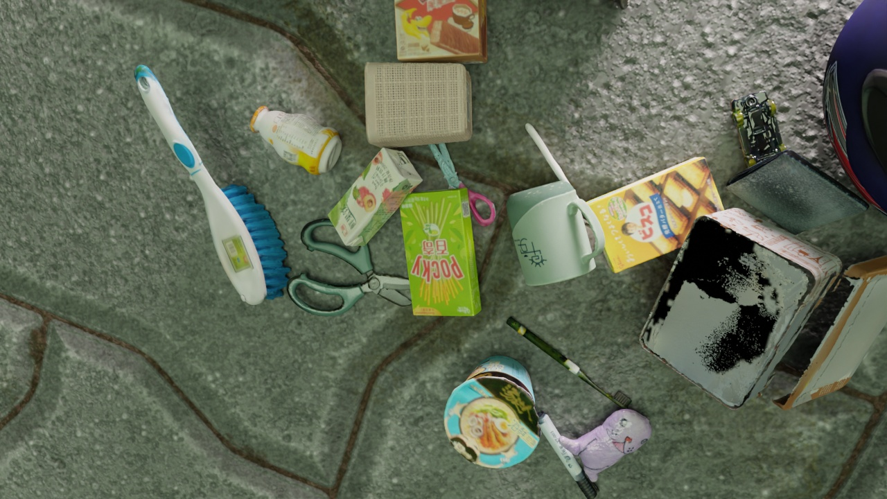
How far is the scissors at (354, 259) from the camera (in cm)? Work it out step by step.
Edges: (286, 287), (409, 287)
Actual size parallel to the image plane ≈ 15.9 cm
Size in the image = 409 − 286 = 123 px
Focal length ≈ 640 px
Depth = focal length × actual size ÷ size in the image = 640 × 15.9 ÷ 123 = 82.7 cm
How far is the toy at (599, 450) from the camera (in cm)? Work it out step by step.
Edges: (583, 469), (648, 419)
Actual size parallel to the image plane ≈ 10.2 cm
Size in the image = √((648 − 583)² + (469 − 419)²) = 82 px
Depth = focal length × actual size ÷ size in the image = 640 × 10.2 ÷ 82 = 79.6 cm
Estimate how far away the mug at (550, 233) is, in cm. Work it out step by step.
Edges: (544, 185), (570, 279)
Actual size parallel to the image plane ≈ 11.1 cm
Size in the image = √((570 − 544)² + (279 − 185)²) = 98 px
Depth = focal length × actual size ÷ size in the image = 640 × 11.1 ÷ 98 = 72.5 cm
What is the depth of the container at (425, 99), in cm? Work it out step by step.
Edges: (365, 105), (471, 105)
Actual size parallel to the image plane ≈ 12.3 cm
Size in the image = 471 − 365 = 106 px
Depth = focal length × actual size ÷ size in the image = 640 × 12.3 ÷ 106 = 74.3 cm
